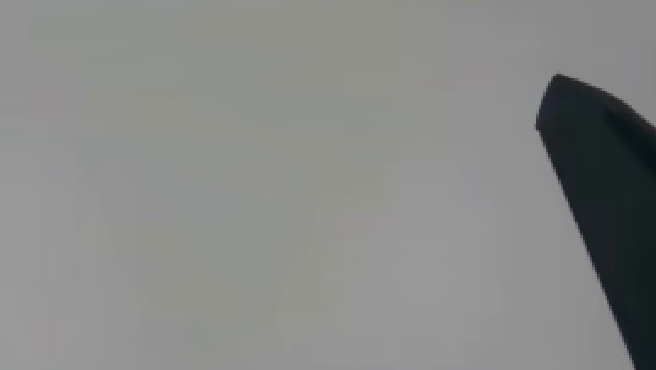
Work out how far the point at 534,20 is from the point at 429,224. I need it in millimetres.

144 mm

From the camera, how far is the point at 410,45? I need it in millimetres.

371 mm

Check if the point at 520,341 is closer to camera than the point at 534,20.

yes

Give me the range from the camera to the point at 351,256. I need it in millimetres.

285 mm

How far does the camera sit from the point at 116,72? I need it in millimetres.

339 mm

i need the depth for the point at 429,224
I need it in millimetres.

299 mm

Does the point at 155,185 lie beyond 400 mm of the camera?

no

